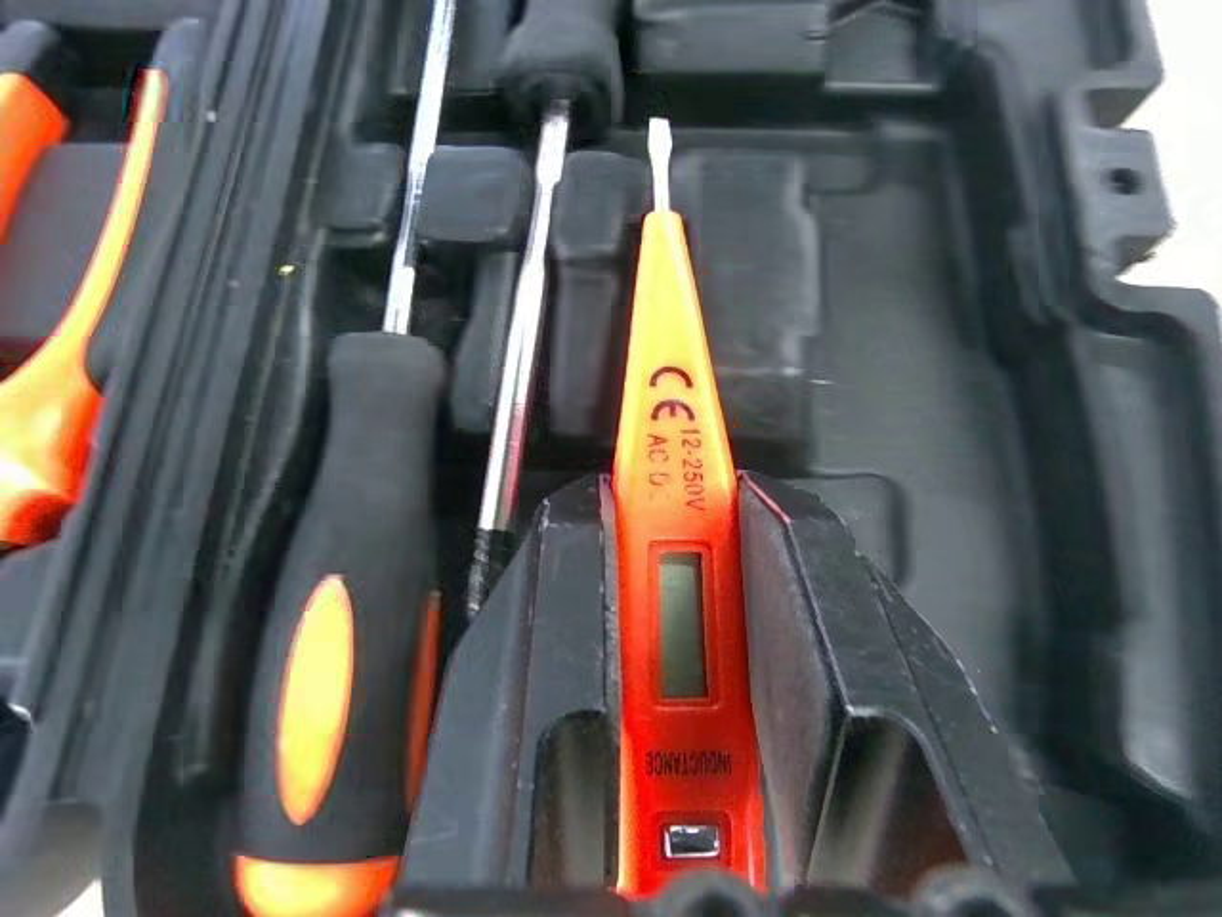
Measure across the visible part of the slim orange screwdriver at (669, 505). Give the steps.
Actual size: about 1.5 cm
Opposite edges: (615, 506), (738, 505)
Size in the image = sqrt((738 - 615)^2 + (506 - 505)^2) = 123 px
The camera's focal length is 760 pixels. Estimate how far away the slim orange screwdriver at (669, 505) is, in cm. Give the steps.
Distance = focal length * actual size / size in the image = 760 * 1.5 / 123 = 9.3 cm
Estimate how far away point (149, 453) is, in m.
0.11
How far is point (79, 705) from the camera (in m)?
0.10
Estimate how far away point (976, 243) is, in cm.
13.5
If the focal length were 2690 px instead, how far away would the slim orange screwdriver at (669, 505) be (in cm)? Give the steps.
Distance = focal length * actual size / size in the image = 2690 * 1.5 / 123 = 32.8 cm
